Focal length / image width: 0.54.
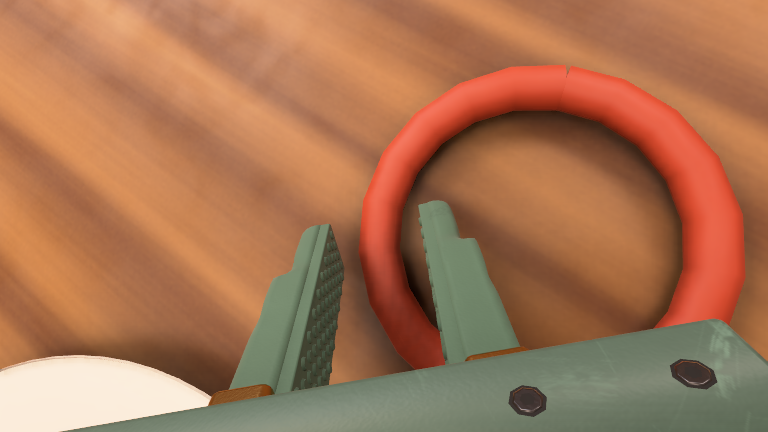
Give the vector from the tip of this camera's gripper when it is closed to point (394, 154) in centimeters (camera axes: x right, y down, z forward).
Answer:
(0.5, -3.0, 0.3)

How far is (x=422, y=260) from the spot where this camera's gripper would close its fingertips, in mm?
21

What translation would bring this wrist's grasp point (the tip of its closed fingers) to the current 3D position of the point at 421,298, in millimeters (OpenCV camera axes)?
(16, 24, 8)

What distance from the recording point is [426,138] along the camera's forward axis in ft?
0.508

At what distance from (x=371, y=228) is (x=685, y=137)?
4.18 inches

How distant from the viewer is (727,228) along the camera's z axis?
12.8cm

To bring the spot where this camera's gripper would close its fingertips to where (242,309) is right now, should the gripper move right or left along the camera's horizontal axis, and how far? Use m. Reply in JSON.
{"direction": "left", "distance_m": 0.057}

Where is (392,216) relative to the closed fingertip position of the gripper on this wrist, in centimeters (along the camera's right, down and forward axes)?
(0.5, -0.7, 0.2)

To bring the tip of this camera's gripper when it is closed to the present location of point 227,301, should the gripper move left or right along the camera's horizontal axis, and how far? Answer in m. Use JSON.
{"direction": "left", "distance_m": 0.064}

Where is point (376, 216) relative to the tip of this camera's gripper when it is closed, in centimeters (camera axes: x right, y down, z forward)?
(-0.1, -0.7, 0.1)

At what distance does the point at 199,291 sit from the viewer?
181 millimetres

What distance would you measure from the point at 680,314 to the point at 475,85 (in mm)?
99

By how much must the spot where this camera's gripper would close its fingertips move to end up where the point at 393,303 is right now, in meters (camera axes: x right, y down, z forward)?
(0.005, 0.023, -0.006)

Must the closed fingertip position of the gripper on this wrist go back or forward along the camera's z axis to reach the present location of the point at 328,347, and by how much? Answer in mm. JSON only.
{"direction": "back", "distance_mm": 39}

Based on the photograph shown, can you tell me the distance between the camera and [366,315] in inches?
6.46

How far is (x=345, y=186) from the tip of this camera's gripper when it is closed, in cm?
3.3

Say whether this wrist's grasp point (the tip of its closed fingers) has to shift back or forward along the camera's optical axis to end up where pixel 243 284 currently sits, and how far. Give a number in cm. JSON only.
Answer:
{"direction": "forward", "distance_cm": 2.5}

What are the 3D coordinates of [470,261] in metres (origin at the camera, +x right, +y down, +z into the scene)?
(0.022, 0.012, 0.108)

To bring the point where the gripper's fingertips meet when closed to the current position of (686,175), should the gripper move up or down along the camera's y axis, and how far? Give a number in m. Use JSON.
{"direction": "up", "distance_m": 0.021}

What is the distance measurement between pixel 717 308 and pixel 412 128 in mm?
111
